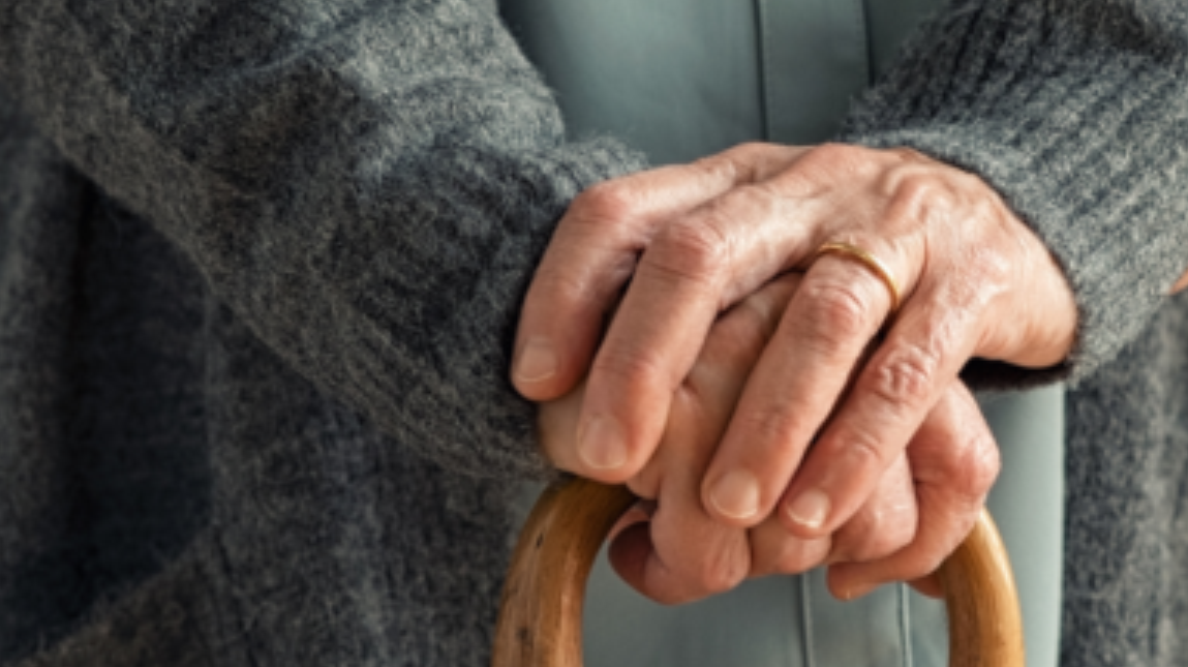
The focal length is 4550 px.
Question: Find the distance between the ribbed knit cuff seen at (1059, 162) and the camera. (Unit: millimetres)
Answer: 967 mm.

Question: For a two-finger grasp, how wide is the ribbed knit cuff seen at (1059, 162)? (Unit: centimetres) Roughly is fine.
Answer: 8 cm.

